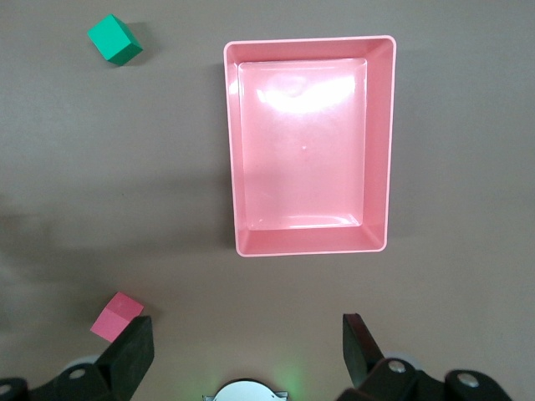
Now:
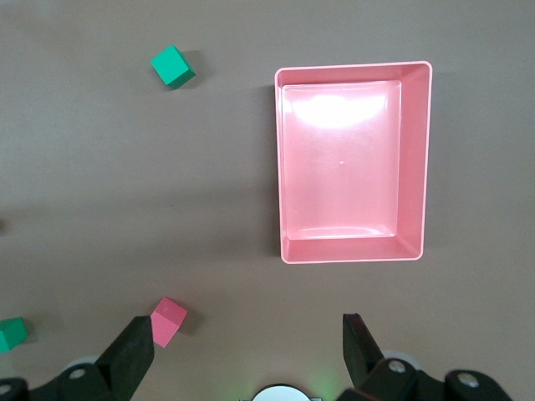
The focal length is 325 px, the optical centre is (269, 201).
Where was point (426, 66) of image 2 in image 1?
[390, 41]
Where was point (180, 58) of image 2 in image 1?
[121, 30]
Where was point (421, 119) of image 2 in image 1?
[386, 101]
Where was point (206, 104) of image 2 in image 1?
[156, 82]
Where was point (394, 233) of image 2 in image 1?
[360, 222]
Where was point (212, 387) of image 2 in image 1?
[174, 383]
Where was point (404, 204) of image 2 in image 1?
[369, 192]
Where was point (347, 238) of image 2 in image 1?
[311, 228]
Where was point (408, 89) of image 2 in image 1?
[373, 68]
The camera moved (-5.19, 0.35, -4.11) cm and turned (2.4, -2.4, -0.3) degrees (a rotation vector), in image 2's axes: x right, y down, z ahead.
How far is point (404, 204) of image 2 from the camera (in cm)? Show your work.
In image 1: (369, 192)
Lens distortion: small
With the camera's turn undone = (369, 192) rotated by (-2.4, 2.4, 0.3) degrees = (384, 206)
Disparity in x = 384 − 404 = -20 px
Pixels from centre = 384 − 269 = 115 px
Depth = (focal length × move right − pixels from centre × move ahead) ÷ disparity = (325 × (-5.19) − 115 × (-4.11)) ÷ (-20) = (-1686.75 − (-472.65)) ÷ (-20) = -1214.1 ÷ (-20) = 60.7 cm
